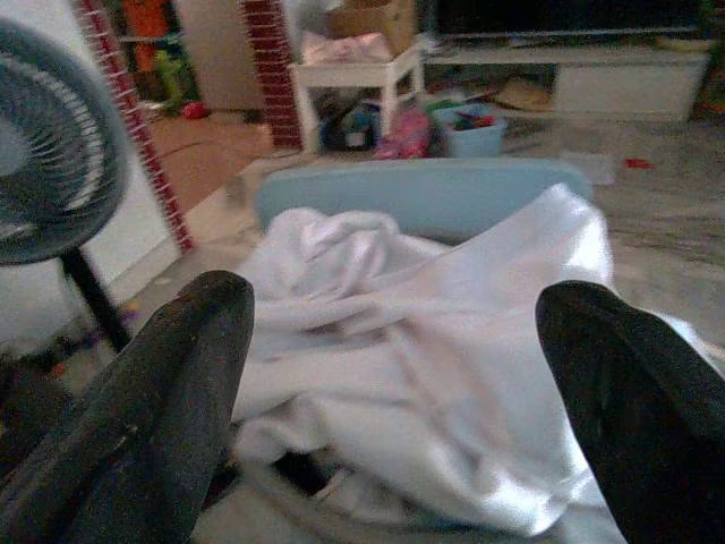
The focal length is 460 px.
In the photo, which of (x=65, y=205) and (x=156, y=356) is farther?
(x=65, y=205)

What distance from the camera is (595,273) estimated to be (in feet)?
0.736

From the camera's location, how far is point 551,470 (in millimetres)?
181

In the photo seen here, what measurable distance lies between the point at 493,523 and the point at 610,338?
5.68 inches

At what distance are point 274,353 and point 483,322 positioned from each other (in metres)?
0.143

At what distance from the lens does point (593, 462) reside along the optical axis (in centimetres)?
8.1

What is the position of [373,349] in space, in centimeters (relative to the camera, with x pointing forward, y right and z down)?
(25.6, 0.2, 4.3)

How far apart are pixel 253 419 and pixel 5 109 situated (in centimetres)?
42.5

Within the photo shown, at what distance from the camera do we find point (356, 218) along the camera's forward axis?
15.07 inches

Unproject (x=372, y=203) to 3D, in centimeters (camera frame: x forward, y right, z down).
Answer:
(47.8, 0.3, -6.9)

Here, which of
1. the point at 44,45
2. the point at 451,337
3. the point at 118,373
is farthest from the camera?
the point at 44,45

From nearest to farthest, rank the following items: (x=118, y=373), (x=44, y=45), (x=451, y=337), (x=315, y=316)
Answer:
1. (x=118, y=373)
2. (x=451, y=337)
3. (x=315, y=316)
4. (x=44, y=45)

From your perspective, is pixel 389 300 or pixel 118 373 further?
pixel 389 300

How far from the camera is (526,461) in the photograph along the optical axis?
0.185 m

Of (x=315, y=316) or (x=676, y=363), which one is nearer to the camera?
(x=676, y=363)

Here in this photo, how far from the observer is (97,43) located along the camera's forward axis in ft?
3.596

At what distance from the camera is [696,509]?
5.8 cm

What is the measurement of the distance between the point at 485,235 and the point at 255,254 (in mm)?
193

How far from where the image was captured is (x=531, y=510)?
0.607 ft

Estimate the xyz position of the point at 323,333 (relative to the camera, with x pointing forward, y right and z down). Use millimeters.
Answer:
(296, -29, 40)

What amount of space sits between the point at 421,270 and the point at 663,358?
0.237 metres

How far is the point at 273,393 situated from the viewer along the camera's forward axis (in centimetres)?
25.7

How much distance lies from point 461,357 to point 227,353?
0.149 meters
